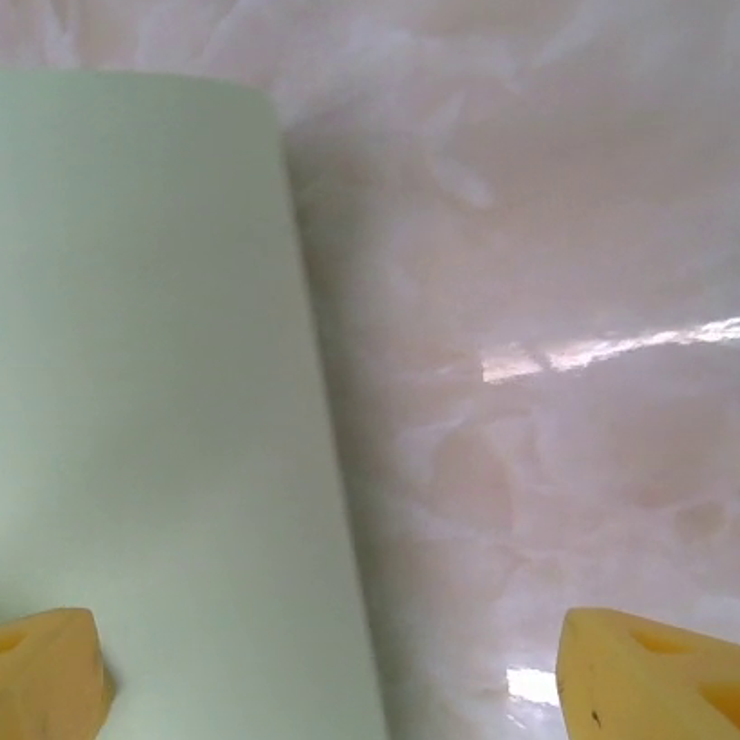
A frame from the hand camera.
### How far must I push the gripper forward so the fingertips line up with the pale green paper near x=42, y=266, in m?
About 0.039 meters.

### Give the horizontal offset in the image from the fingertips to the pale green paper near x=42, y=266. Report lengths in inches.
Left: 1.8 inches.

